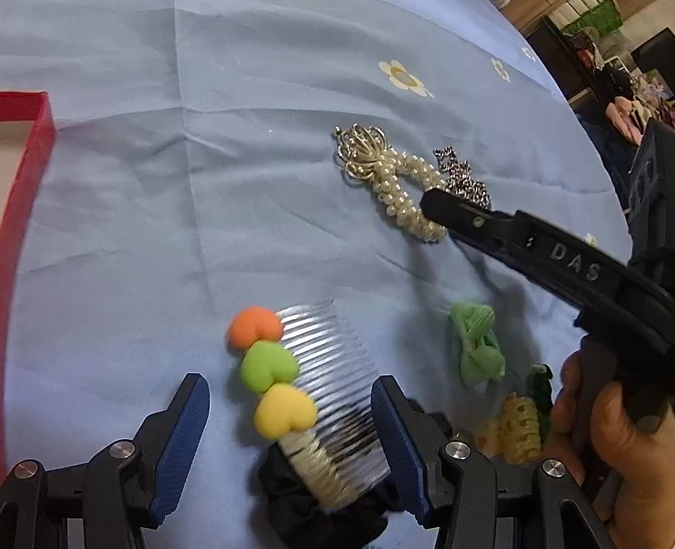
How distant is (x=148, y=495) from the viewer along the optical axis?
56 mm

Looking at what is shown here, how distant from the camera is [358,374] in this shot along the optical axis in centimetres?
13.7

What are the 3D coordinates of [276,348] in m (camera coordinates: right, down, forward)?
(-0.021, 0.025, 0.116)

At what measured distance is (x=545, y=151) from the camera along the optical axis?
0.388 m

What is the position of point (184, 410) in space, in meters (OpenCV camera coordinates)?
(-0.043, 0.038, 0.086)

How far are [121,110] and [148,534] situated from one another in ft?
0.596

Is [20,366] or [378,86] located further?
[378,86]

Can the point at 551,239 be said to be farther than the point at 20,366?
Yes

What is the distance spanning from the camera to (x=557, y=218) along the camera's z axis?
0.327 m

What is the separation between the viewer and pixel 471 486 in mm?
63

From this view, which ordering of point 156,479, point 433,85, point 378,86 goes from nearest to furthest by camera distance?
point 156,479 → point 378,86 → point 433,85

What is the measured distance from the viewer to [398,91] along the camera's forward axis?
0.803ft

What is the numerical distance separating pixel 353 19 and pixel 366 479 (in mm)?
340

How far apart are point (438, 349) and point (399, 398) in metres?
0.080

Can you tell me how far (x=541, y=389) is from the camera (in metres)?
0.175

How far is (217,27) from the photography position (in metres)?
0.174

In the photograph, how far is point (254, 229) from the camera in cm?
14.6

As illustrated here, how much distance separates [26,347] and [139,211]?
0.232 ft

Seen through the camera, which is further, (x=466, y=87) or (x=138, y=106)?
(x=466, y=87)

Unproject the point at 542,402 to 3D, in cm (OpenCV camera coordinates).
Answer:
(12.5, 7.2, 17.2)

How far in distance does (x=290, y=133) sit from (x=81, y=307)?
0.432 ft

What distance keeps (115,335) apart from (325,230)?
10.4 centimetres

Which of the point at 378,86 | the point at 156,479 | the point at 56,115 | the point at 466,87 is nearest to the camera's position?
the point at 156,479
